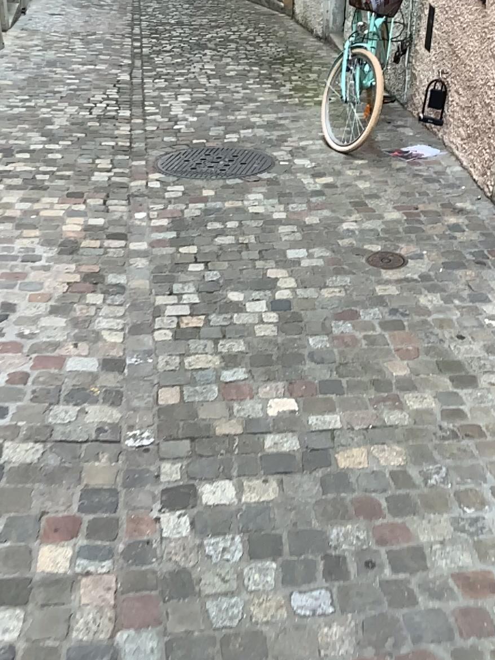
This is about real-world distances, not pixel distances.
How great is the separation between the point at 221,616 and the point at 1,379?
48.5 inches

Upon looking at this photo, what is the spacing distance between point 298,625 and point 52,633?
1.76 feet

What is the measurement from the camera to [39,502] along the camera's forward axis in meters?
2.45

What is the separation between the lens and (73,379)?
302 centimetres

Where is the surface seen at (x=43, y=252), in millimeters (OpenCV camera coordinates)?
(-878, -337, 3937)

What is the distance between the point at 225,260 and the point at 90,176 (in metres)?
1.29

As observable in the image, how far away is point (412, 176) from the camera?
4.82 m

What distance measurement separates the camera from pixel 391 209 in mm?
4400

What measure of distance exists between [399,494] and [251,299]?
130 centimetres

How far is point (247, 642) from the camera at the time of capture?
206cm

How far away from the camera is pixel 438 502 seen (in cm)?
245

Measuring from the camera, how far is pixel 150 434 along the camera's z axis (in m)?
2.76

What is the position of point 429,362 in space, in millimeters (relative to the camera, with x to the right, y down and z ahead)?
(632, 114, 3140)

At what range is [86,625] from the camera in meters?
2.10

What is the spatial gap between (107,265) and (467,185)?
78.7 inches

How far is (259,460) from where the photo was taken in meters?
2.65

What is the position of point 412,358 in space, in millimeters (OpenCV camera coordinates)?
(578, 100, 3167)
